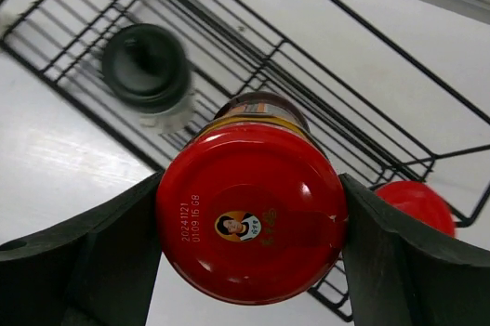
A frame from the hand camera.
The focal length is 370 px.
A grasp on the red lid seen at 253,213 requires a jaw opening of about 0.062 m.
The distance between the camera and the red lid seen at 253,213 comes out to 0.118 m.
